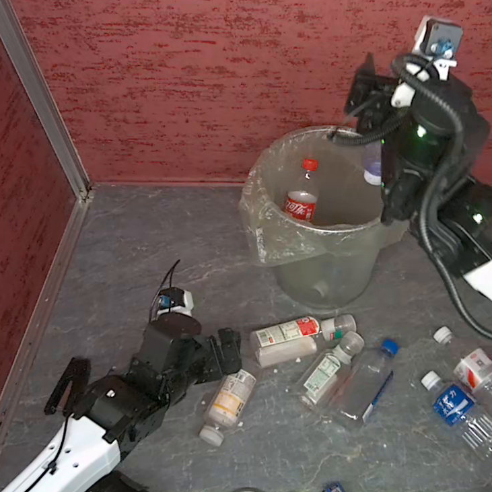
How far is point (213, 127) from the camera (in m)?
1.14
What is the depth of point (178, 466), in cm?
82.4
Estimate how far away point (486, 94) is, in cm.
105.5
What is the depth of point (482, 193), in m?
0.47
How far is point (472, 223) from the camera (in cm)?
44.5
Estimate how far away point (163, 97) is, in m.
1.07
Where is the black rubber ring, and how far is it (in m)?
(239, 490), 0.798 m
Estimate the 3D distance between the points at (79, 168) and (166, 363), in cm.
79.9
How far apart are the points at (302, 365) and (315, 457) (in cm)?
16.5
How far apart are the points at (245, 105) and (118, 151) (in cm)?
35.6
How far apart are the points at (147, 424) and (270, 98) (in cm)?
72.9
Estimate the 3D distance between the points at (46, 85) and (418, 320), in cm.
93.6
